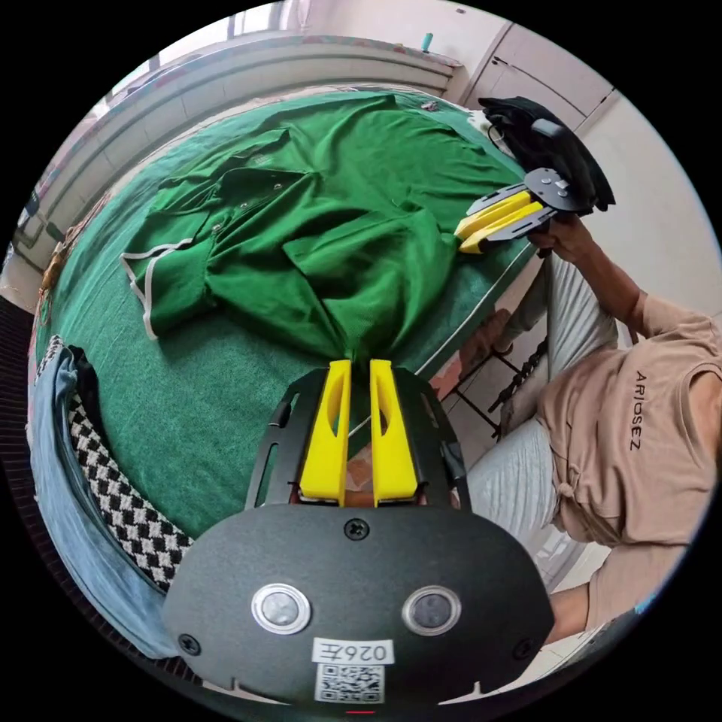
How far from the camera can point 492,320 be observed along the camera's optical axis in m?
0.273

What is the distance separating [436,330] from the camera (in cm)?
22.4

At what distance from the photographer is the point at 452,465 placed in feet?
0.232

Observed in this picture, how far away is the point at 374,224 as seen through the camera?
229 millimetres

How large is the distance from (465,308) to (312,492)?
252 mm

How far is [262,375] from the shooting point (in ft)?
0.623

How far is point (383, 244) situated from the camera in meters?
0.219

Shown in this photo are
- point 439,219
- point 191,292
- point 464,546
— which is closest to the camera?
point 464,546

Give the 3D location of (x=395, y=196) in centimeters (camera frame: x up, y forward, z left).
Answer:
(25.8, 25.7, -4.8)

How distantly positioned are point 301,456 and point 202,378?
0.180 meters

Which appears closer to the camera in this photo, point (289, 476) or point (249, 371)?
point (289, 476)

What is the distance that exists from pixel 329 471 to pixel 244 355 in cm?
16.9

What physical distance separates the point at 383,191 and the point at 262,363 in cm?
29.9

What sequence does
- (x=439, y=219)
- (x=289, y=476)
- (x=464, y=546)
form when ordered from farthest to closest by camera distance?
(x=439, y=219)
(x=289, y=476)
(x=464, y=546)

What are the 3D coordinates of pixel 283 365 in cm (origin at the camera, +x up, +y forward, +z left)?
(0.2, 19.5, 7.7)

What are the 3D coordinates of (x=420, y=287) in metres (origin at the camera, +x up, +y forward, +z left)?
(0.085, 0.211, -0.061)

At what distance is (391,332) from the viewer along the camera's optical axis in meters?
0.205

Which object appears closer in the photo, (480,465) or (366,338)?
(366,338)

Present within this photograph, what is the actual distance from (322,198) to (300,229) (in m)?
0.073

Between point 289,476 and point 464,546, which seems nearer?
point 464,546

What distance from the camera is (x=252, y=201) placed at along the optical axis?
0.202 metres

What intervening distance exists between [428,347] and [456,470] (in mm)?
165

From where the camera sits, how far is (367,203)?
24.1 centimetres
